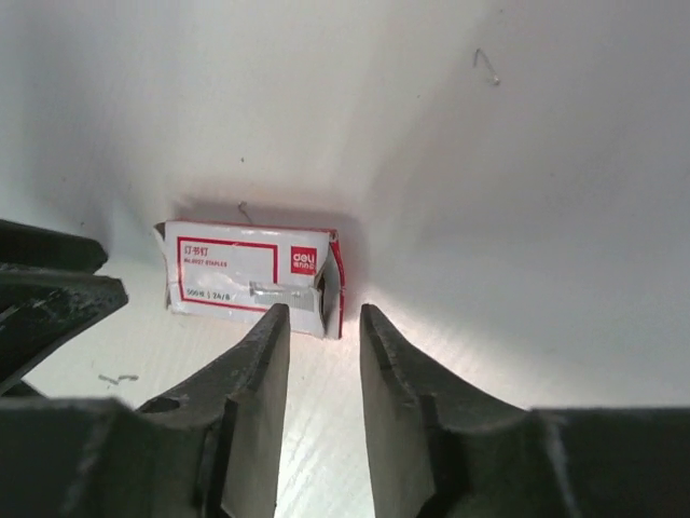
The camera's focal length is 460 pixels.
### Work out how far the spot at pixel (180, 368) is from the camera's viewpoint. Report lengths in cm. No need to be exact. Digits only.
21

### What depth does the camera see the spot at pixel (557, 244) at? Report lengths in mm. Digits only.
150

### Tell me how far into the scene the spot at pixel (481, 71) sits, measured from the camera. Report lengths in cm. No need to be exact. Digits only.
15

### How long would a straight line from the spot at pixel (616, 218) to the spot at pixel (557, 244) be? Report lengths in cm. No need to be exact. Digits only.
2

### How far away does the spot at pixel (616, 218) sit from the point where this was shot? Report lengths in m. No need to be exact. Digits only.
0.14

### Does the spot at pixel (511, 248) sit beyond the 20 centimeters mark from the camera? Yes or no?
no

